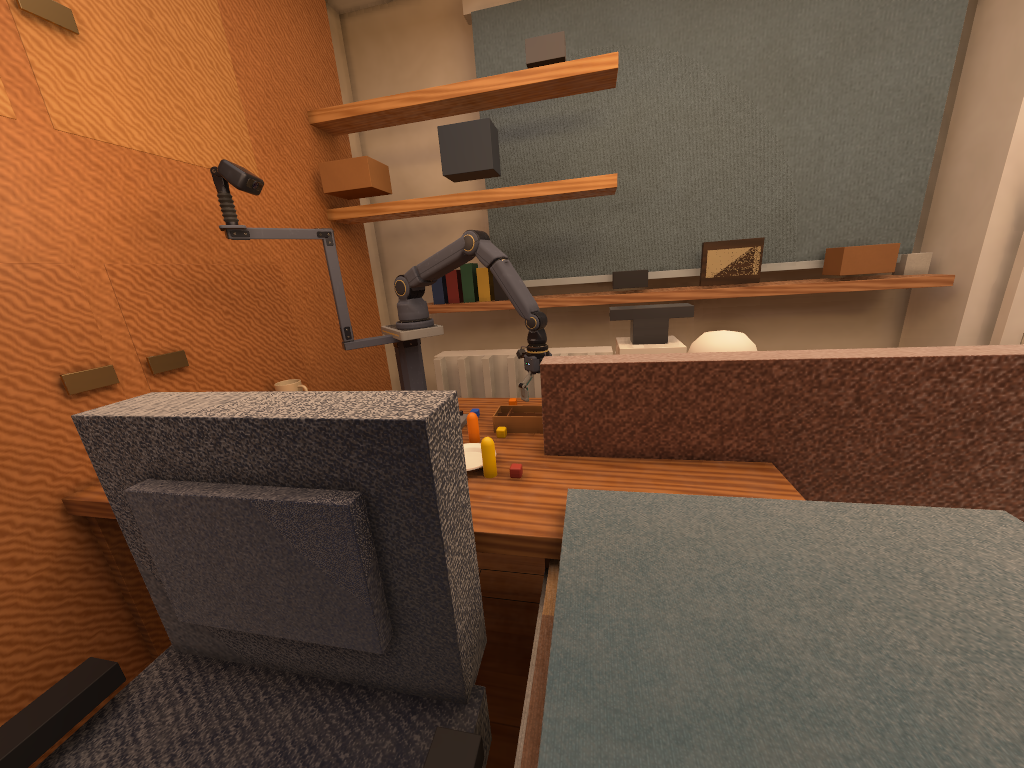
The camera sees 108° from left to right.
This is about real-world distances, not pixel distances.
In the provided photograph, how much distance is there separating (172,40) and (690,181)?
6.954 feet

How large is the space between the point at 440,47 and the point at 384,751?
2.95 meters

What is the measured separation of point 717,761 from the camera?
0.998 ft

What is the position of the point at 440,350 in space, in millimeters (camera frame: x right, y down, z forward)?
(-520, -244, 2706)

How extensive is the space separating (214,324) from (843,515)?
168.6 centimetres

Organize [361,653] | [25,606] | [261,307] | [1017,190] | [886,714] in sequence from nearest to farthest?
1. [886,714]
2. [361,653]
3. [25,606]
4. [261,307]
5. [1017,190]

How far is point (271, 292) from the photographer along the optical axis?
1.46 meters

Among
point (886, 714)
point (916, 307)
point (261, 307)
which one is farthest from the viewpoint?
point (916, 307)

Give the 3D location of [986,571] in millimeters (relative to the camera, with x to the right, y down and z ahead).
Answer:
(585, 231, 459)

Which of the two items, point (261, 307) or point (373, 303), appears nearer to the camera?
point (261, 307)

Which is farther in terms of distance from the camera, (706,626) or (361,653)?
(361,653)

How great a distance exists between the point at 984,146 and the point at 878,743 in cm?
256.0

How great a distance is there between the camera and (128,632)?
3.282 feet

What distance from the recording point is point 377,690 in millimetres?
586

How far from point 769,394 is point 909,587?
393 millimetres

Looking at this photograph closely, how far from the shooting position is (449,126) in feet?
4.91

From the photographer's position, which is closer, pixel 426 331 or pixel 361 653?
pixel 361 653

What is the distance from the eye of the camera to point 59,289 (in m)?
0.88

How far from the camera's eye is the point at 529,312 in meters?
1.03

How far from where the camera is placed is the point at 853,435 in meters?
0.76

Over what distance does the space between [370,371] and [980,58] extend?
319.4 cm

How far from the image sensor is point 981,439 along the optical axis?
71.2 centimetres

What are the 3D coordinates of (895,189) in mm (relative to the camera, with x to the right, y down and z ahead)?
(1841, -934, 1786)
